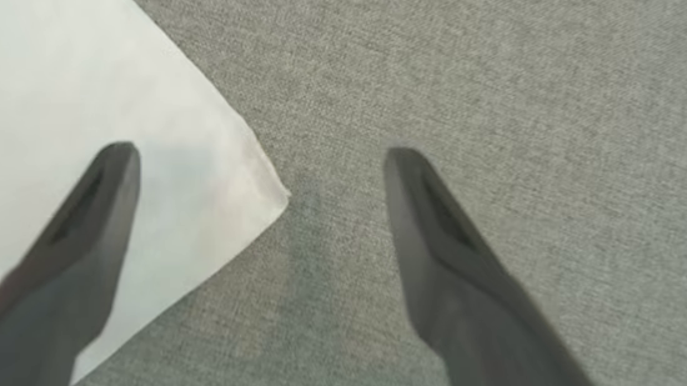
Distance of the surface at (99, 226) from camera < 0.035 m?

no

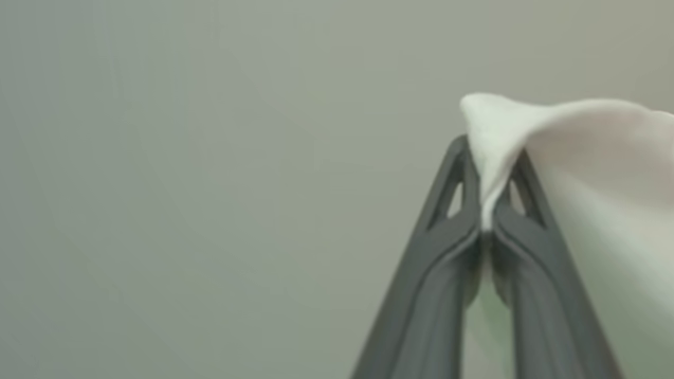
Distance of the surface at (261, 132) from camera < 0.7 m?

yes

